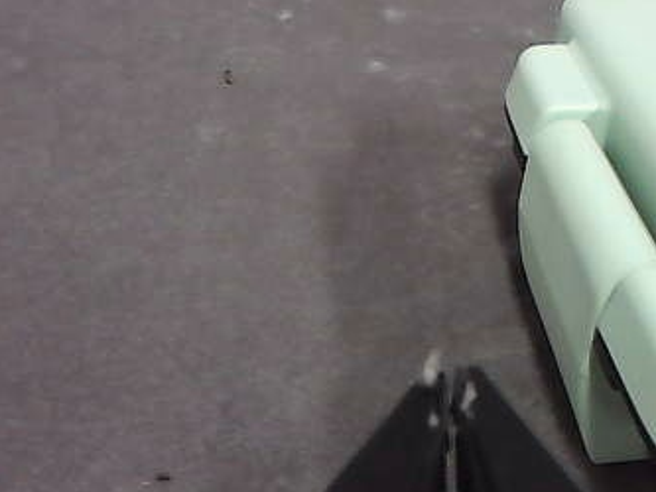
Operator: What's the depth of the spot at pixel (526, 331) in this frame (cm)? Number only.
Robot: 29.9
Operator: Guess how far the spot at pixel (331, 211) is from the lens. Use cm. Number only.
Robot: 35.6
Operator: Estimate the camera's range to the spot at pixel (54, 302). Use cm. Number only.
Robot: 31.6
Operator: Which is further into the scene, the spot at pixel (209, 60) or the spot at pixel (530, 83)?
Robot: spot at pixel (209, 60)
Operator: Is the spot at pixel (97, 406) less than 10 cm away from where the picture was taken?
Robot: No
